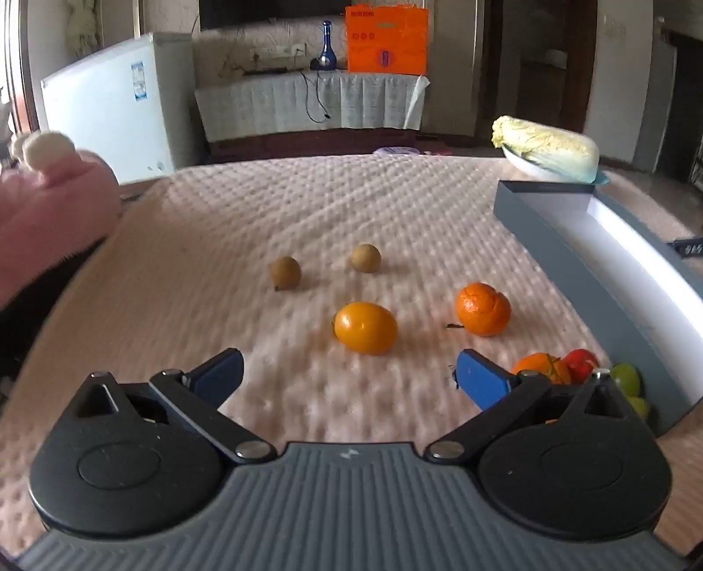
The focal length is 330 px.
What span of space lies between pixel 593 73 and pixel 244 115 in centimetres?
259.8

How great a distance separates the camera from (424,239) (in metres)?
0.313

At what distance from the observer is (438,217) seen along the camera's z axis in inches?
13.75

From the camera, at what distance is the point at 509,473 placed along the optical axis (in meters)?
0.047

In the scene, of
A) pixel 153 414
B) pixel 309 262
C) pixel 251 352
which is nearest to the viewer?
pixel 153 414

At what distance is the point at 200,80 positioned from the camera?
1684 millimetres

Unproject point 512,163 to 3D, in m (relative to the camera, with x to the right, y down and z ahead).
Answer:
(0.276, -0.193, 0.493)

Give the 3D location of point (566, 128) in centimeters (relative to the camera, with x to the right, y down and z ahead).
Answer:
(183.4, -124.9, 215.1)

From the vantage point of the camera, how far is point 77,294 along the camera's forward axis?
0.782ft

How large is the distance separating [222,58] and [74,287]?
2.035 m

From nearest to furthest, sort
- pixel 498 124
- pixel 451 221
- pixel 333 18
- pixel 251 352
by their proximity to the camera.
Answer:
pixel 251 352 → pixel 451 221 → pixel 498 124 → pixel 333 18

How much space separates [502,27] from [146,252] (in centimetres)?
377.0

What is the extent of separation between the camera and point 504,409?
7.4 centimetres

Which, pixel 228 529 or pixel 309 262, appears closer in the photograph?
pixel 228 529

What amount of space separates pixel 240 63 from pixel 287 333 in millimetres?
2107

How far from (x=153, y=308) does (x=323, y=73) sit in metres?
1.601

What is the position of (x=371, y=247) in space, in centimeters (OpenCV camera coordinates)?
(1.6, -2.2, 26.8)

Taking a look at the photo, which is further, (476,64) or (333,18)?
(476,64)

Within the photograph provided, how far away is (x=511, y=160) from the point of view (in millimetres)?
468

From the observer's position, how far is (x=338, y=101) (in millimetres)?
1528

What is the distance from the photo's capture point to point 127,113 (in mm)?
1216

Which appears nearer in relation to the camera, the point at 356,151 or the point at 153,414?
the point at 153,414

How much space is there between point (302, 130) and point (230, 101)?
430 millimetres
